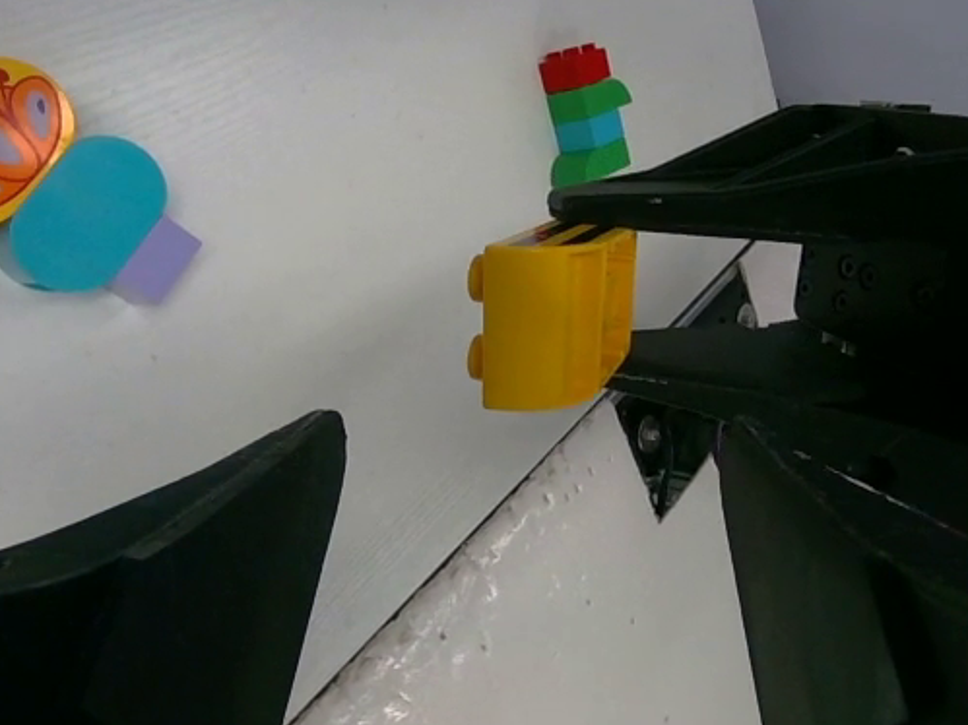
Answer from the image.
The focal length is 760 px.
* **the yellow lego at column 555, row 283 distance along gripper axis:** 1.3cm.
